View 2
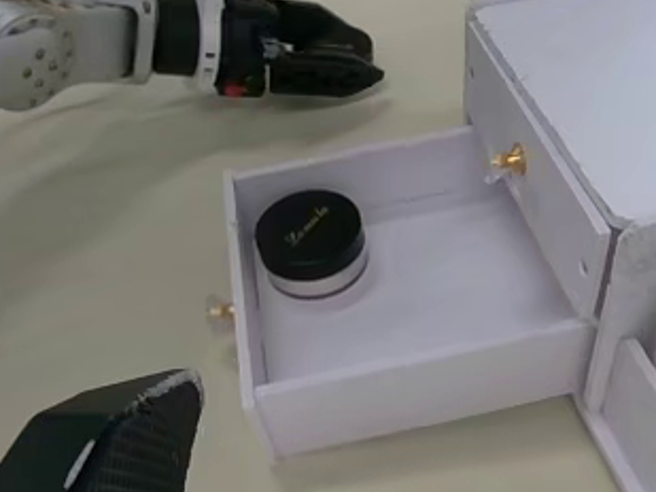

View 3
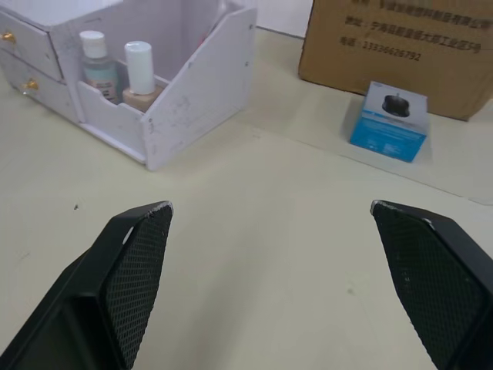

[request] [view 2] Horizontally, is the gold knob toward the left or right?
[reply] right
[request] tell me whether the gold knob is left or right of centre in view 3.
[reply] left
